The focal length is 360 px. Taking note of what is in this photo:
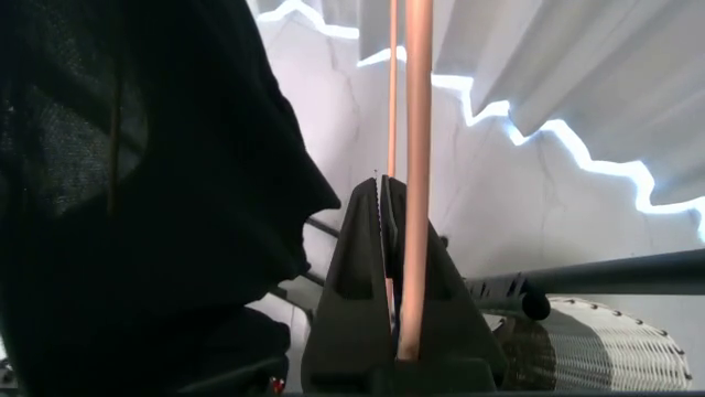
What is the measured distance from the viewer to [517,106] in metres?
1.084

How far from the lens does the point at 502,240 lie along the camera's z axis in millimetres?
1063

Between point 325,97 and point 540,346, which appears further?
point 325,97

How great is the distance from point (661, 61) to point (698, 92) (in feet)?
0.354

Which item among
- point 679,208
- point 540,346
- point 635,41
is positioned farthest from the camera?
point 679,208

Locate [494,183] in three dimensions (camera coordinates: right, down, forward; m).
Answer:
(0.444, -0.047, 1.099)

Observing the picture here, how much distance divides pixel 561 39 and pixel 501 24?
5.48 inches

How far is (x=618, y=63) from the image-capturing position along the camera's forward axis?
0.806m

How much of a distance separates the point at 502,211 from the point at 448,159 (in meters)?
0.228

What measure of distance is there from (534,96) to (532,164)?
8.33 inches

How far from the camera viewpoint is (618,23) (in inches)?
28.92

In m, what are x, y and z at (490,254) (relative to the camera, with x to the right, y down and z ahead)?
(0.413, 0.164, 1.047)

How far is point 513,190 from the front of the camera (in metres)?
1.097

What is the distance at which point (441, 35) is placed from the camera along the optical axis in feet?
3.133

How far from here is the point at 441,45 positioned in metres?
1.003

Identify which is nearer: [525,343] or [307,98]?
[525,343]

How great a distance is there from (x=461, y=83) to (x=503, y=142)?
9.16 inches

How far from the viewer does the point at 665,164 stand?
38.56 inches

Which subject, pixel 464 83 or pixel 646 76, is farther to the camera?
pixel 464 83

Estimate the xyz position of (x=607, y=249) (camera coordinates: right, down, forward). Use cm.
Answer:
(77.4, 15.4, 106.0)

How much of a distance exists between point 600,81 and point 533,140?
0.270 metres

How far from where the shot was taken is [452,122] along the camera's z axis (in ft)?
3.791

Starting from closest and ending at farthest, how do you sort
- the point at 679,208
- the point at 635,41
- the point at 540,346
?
the point at 635,41 → the point at 540,346 → the point at 679,208
